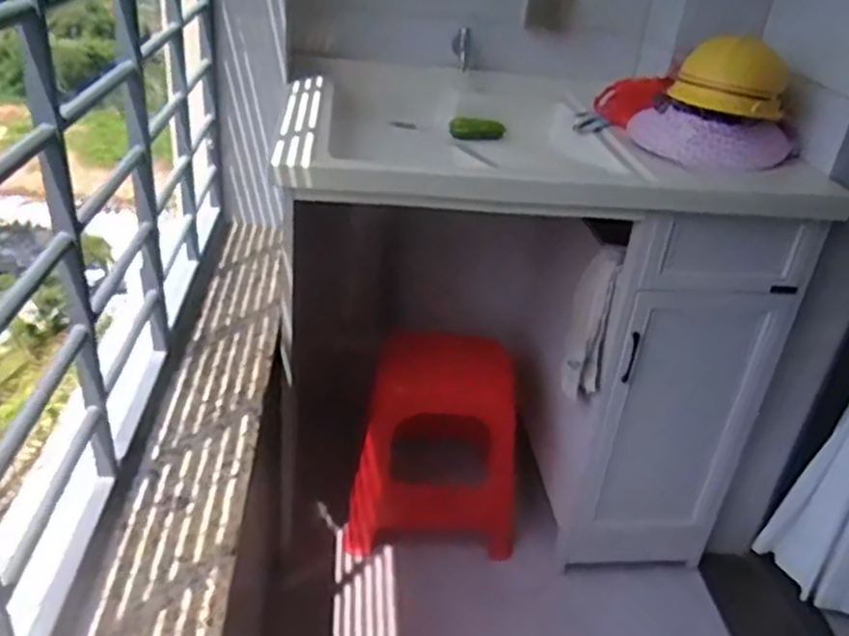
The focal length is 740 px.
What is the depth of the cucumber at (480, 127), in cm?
166.8
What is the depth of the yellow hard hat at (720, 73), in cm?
144.0
